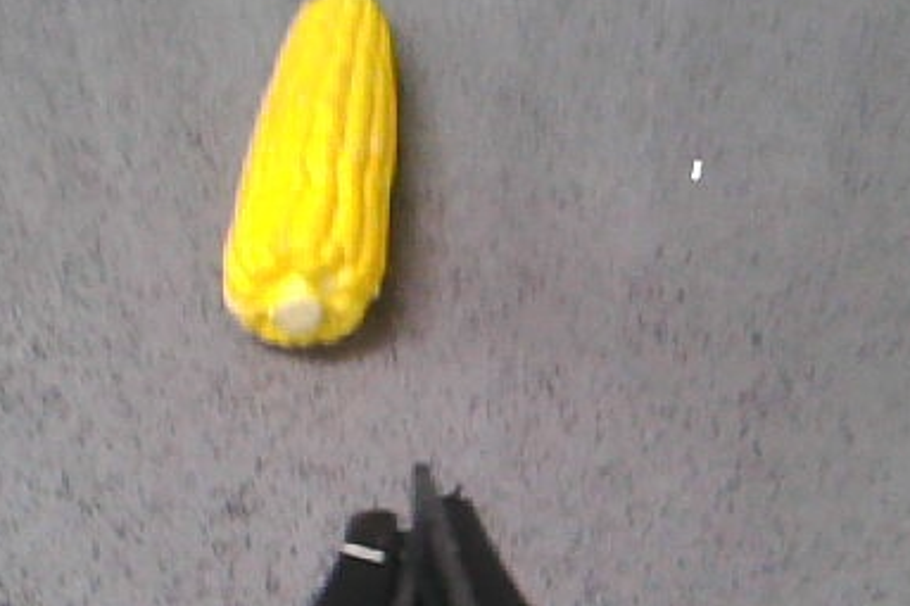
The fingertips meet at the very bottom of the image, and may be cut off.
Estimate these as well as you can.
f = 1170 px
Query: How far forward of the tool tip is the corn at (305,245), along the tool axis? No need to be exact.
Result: Still 0.22 metres.
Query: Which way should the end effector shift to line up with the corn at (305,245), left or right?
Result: I'd say left.
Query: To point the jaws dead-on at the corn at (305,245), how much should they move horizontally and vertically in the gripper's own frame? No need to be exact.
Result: Move 0.03 metres left and 0.04 metres down.
